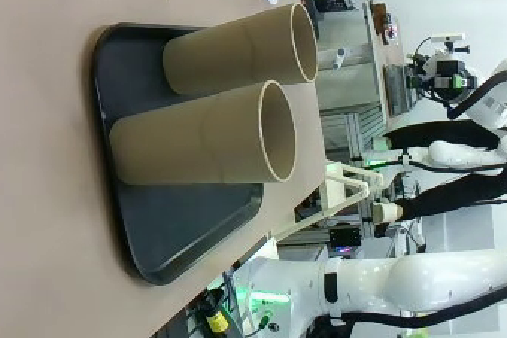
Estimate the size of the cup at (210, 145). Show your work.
True size ≈ 16.2 cm
Edge pixels: (115, 167), (294, 127)
Apparent size = √((294 − 115)² + (167 − 127)²) = 183 px
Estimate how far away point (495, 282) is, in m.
0.873
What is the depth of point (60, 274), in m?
0.400
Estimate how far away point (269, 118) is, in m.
0.465
